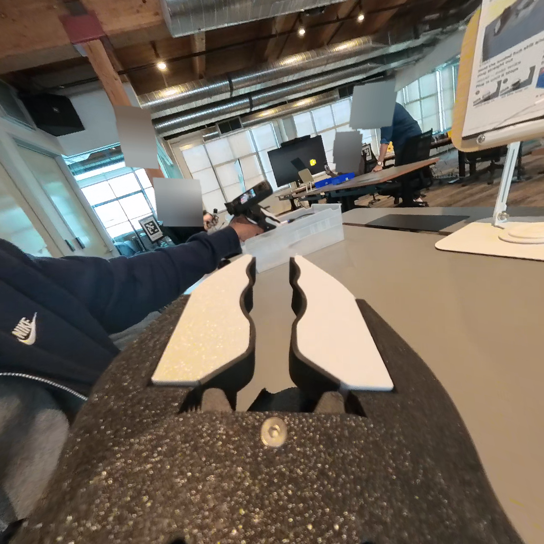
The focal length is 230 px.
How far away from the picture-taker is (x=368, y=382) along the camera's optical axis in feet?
0.21

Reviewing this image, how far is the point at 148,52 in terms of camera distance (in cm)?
338.7

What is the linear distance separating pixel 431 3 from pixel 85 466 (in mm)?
7358

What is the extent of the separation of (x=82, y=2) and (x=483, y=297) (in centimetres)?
381.9

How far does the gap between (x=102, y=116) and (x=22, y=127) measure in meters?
1.10

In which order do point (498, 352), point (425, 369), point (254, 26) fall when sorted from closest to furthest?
point (425, 369)
point (498, 352)
point (254, 26)

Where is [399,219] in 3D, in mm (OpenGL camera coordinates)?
(373, 154, -669)

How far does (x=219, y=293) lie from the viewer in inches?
3.78

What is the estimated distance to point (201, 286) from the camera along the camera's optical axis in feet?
0.33

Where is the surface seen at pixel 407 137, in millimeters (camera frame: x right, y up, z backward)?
(1807, 1799, -3055)

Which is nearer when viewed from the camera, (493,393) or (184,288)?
(493,393)

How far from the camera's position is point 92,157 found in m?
4.09

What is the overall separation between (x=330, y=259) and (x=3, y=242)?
22.24 inches

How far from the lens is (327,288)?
0.331ft

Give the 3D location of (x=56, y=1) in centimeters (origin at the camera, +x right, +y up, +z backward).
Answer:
(-206.8, 258.9, -218.7)

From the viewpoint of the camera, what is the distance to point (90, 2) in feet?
7.39

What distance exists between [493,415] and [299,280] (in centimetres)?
19.3

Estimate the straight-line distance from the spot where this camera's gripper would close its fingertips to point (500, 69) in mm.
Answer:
544

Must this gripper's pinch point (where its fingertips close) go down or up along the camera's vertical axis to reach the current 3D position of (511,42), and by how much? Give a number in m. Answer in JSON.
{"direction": "up", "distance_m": 0.350}

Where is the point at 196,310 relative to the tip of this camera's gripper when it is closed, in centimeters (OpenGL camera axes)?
(-2.9, -2.3, 5.8)

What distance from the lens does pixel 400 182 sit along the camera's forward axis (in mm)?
2481

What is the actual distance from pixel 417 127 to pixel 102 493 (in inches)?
160.91

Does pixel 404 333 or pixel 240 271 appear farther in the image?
pixel 404 333

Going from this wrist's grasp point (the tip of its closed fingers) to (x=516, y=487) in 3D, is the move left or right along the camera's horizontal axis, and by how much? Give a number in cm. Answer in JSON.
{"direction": "right", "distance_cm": 14.2}

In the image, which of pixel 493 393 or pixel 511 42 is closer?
pixel 493 393

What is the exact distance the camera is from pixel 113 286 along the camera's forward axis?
0.42 m

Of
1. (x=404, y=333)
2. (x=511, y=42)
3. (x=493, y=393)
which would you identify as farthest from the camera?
(x=511, y=42)
